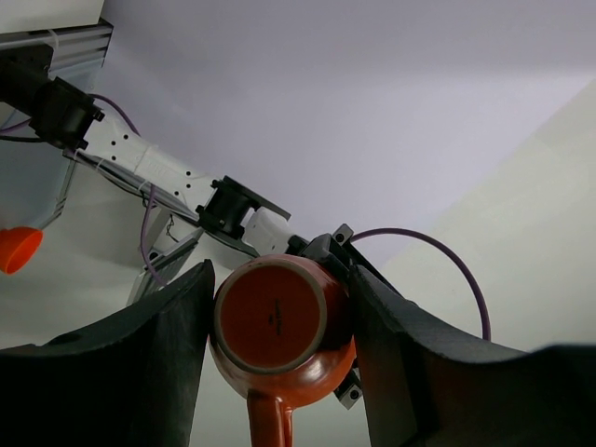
1. How far away does the surface at x=141, y=309 sit from the point where this was shot?
9.5 cm
2. Work out how far the surface at x=277, y=103 is from the surface at x=141, y=309.
76.5 cm
3. How much distance separates the camera from the surface at x=200, y=407?
158.4 cm
